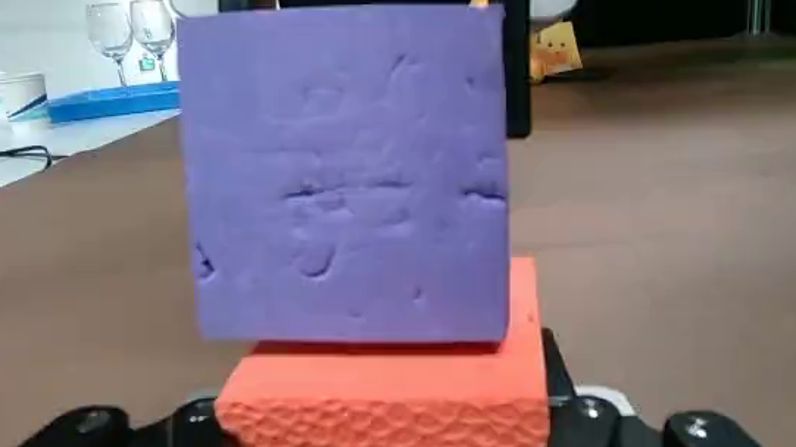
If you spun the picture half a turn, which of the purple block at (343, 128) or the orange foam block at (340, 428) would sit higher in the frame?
the orange foam block
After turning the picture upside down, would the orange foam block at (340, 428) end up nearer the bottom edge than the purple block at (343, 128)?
no
